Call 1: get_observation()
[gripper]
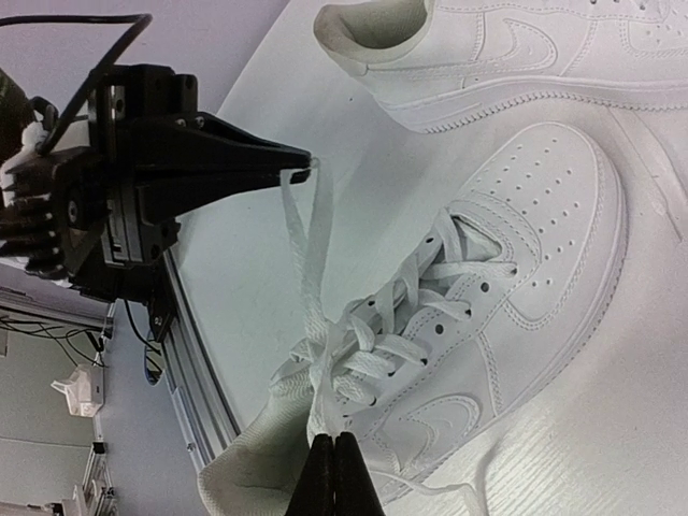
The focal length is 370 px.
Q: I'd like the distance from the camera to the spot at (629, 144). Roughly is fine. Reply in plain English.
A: By my estimate, the spot at (629, 144) is 164 mm from the camera.
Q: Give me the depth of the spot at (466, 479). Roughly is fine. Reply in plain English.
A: The depth of the spot at (466, 479) is 186 mm.
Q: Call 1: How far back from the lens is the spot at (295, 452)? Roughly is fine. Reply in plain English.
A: By my estimate, the spot at (295, 452) is 196 mm from the camera.
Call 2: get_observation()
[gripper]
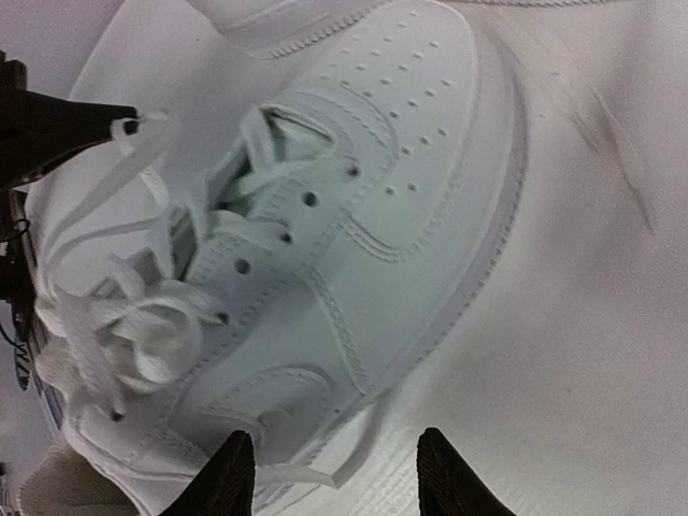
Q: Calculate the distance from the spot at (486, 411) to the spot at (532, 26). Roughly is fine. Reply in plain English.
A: The distance separating the spot at (486, 411) and the spot at (532, 26) is roughly 180 mm.
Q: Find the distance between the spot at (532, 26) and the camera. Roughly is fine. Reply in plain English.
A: The spot at (532, 26) has a depth from the camera of 140 mm.
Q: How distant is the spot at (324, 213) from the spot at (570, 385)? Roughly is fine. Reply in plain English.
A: The real-world distance between the spot at (570, 385) and the spot at (324, 213) is approximately 113 mm.
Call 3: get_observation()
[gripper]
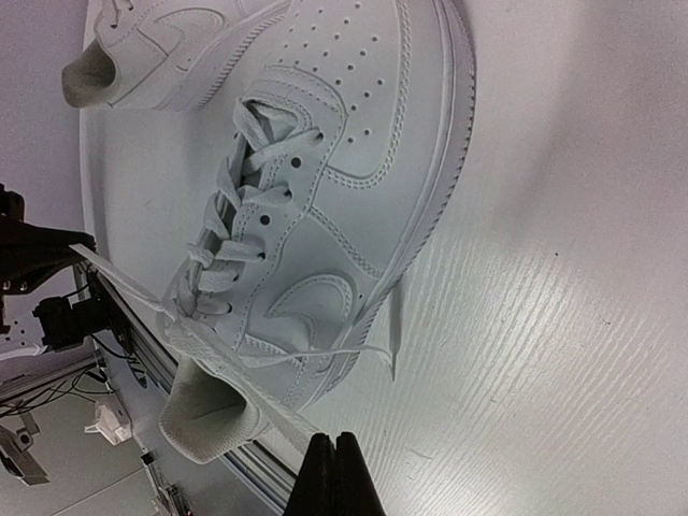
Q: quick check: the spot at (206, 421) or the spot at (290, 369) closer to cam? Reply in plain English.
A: From the camera's viewpoint, the closer of the spot at (206, 421) and the spot at (290, 369) is the spot at (290, 369).
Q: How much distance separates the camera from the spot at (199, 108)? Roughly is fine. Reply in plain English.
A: The spot at (199, 108) has a depth from the camera of 285 mm.
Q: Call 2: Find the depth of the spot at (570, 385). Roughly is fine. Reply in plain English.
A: The estimated depth of the spot at (570, 385) from the camera is 117 mm.
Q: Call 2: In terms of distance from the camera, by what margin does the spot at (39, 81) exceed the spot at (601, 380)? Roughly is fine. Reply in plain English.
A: With the spot at (601, 380) set to zero depth, the spot at (39, 81) sits at 297 mm.
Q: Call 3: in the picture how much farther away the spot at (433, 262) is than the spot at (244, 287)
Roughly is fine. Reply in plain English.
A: The offset in depth of the spot at (433, 262) relative to the spot at (244, 287) is 40 mm.
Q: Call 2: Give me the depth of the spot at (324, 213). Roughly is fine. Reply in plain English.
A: Seen from the camera, the spot at (324, 213) lies at a depth of 100 mm.
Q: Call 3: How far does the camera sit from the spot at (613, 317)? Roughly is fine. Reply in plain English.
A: From the lens, the spot at (613, 317) is about 135 mm away.
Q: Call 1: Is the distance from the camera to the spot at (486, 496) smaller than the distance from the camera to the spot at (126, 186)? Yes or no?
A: no
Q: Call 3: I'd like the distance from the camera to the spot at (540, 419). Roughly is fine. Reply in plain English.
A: Along the camera's viewing axis, the spot at (540, 419) is 168 mm out.
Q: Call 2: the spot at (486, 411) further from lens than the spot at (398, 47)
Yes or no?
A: yes
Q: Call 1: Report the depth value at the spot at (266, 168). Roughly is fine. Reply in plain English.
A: Relative to the camera, the spot at (266, 168) sits at a depth of 160 mm.
